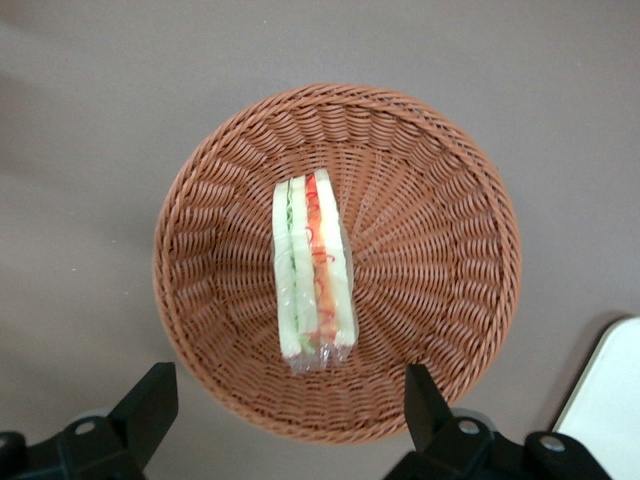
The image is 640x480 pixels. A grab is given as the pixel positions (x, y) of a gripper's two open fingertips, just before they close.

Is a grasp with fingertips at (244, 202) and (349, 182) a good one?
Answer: No

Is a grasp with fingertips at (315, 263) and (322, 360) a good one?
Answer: No

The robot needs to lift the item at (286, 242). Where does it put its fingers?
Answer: [[261, 273], [360, 250]]

